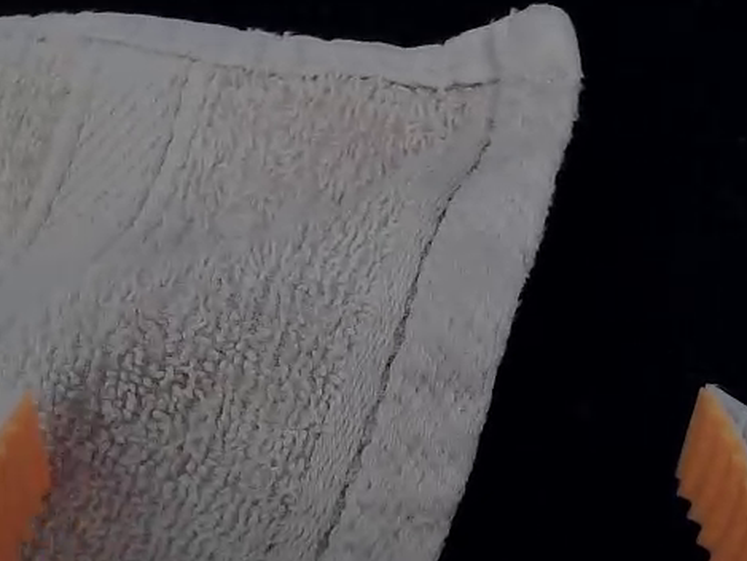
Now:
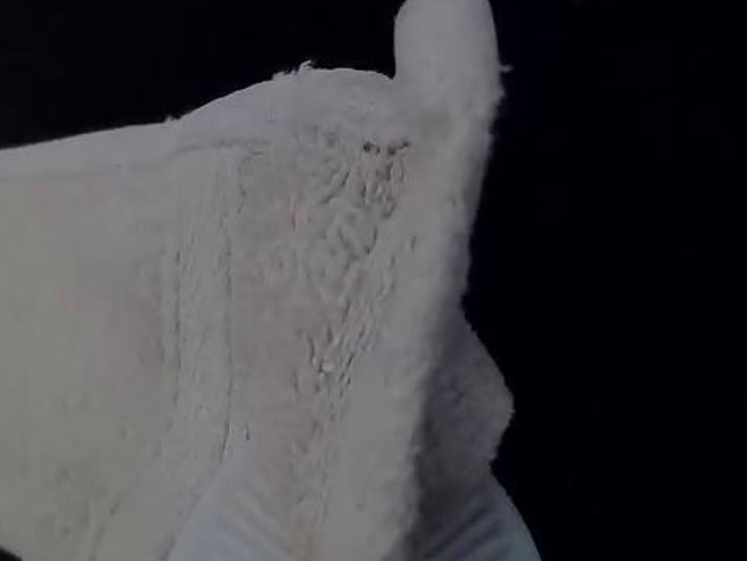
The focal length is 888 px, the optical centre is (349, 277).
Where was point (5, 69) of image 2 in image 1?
out of view
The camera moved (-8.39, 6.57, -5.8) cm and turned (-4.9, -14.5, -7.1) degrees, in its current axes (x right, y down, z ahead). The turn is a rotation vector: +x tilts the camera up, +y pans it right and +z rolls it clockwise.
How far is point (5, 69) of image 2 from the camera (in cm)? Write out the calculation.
Same point in image 1: out of view, so can't triangulate
Estimated depth ≈ 29.2 cm
